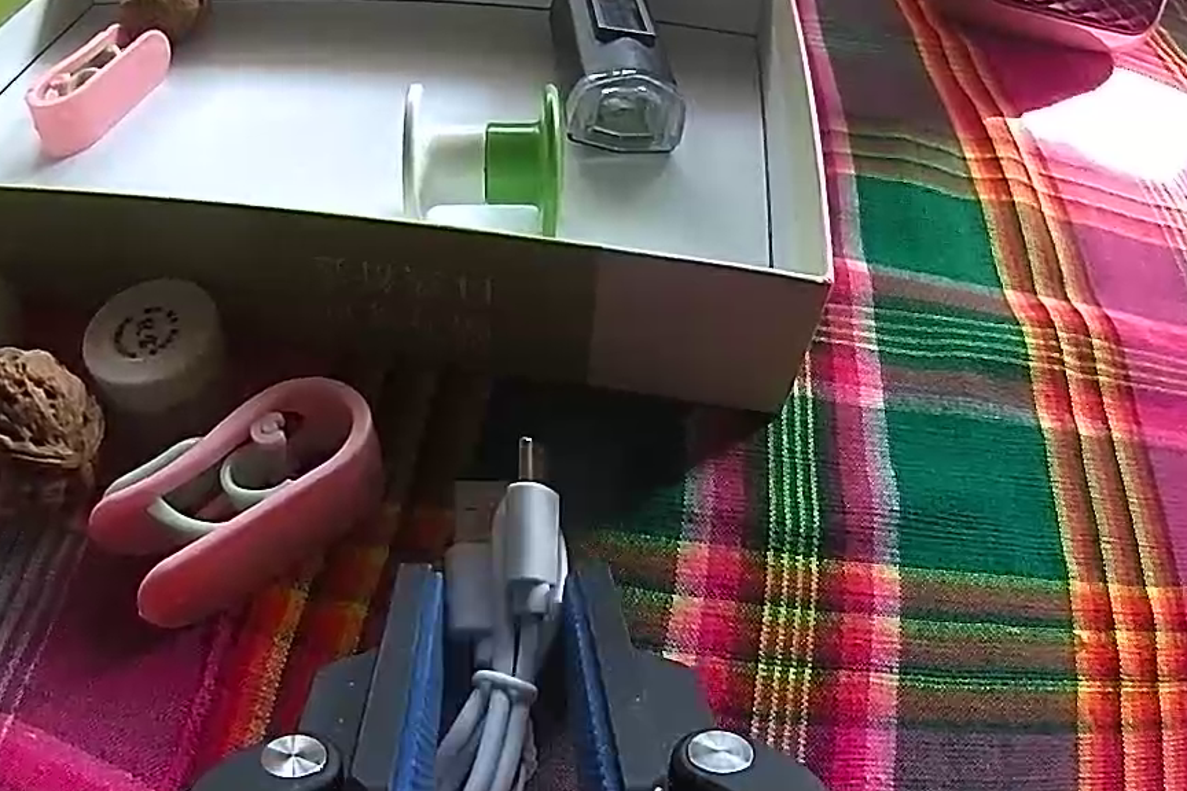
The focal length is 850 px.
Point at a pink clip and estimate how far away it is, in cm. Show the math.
Location: (235, 503)
Edge pixels: (206, 434), (289, 569)
Size in the image = √((289 - 206)² + (569 - 434)²) = 158 px
Real size ≈ 2.5 cm
Depth = focal length · real size / size in the image = 850 · 2.5 / 158 = 13.4 cm
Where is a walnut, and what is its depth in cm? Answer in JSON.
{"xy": [29, 422], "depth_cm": 12.4}
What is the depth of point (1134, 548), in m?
0.129
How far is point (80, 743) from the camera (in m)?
0.114
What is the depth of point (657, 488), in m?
0.142
